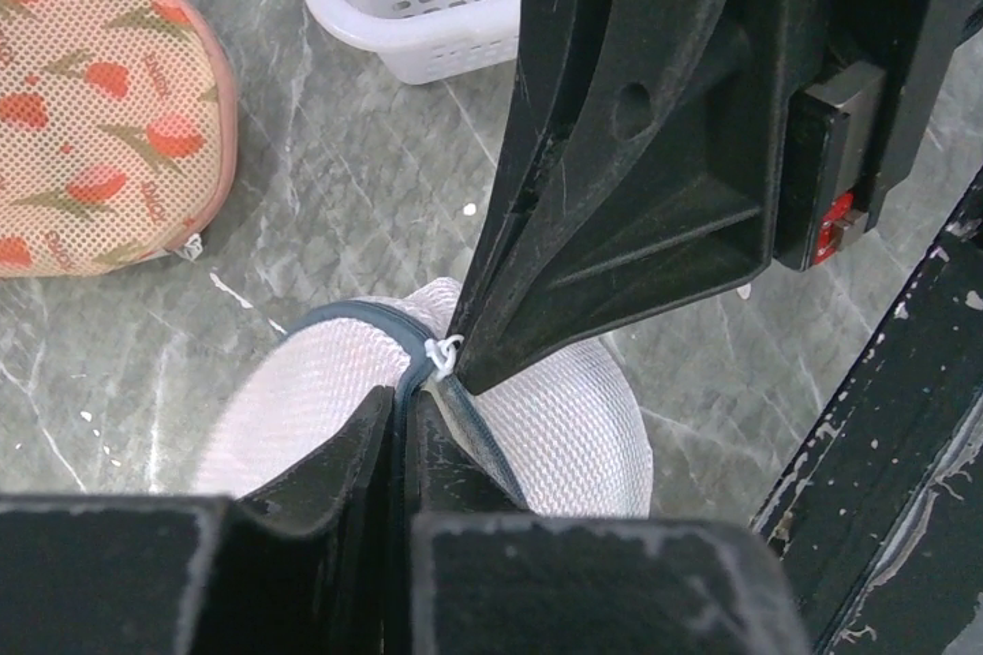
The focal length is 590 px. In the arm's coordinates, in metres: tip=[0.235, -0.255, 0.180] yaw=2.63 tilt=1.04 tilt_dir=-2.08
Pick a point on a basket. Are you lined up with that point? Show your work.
Basket: pixel (436, 40)
Going straight down, the gripper lands at: (418, 413)
Gap right in the picture ~ 0.008 m
Gap up in the picture ~ 0.145 m
Picture right, in the arm's axes = (cos(yaw), sin(yaw)) = (cos(2.63), sin(2.63)) = (-0.872, 0.490)
Picture up, in the arm's axes = (-sin(yaw), cos(yaw)) = (-0.490, -0.872)
Move = gap right * picture right + gap up * picture up = 0.008 * (-0.872, 0.490) + 0.145 * (-0.490, -0.872) = (-0.078, -0.123) m
New position = tip + move = (0.235, -0.255) + (-0.078, -0.123) = (0.157, -0.378) m
Length of the move = sqrt((-0.078)**2 + (-0.123)**2) = 0.146 m
Lined up (within 0.02 m)? 0.146 >= 0.02, so no
